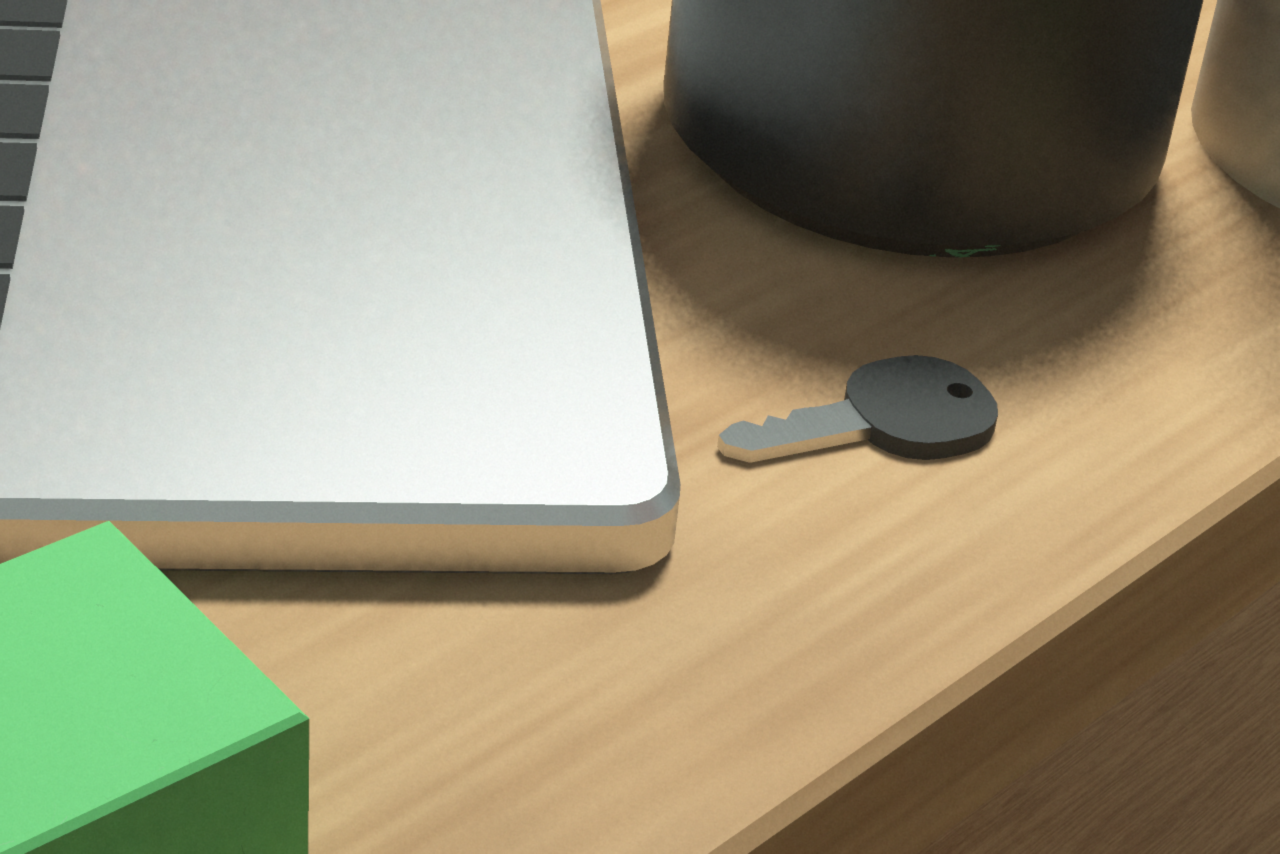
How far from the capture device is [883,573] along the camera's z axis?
349 millimetres

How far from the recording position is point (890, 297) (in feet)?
1.335

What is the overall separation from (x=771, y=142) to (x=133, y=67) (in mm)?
108

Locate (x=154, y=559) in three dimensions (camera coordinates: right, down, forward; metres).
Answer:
(-0.064, 0.018, 0.333)

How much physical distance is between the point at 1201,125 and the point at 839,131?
0.090m

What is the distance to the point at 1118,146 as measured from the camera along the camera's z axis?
41.1cm

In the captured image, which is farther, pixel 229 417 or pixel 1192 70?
pixel 1192 70

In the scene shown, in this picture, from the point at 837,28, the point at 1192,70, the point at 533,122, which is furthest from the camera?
the point at 1192,70

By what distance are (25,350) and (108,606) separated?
0.077 metres

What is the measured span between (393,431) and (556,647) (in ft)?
0.129

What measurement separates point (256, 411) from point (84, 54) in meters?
0.106

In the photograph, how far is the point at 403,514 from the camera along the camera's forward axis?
333mm

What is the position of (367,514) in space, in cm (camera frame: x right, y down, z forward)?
(-3.6, 1.2, 33.3)

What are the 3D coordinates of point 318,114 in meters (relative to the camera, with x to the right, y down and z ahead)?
(-0.053, -0.051, 0.415)

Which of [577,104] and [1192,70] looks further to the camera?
[1192,70]

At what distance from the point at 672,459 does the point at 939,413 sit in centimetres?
4.9

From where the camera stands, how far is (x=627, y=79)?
45.9 cm

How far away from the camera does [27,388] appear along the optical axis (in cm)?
34.7

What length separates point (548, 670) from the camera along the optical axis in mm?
327

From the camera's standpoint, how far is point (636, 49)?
0.468 meters

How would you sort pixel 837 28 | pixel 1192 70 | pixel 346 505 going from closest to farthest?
pixel 346 505
pixel 837 28
pixel 1192 70

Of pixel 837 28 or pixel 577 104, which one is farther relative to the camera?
pixel 577 104

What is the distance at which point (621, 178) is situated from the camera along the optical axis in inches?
16.02
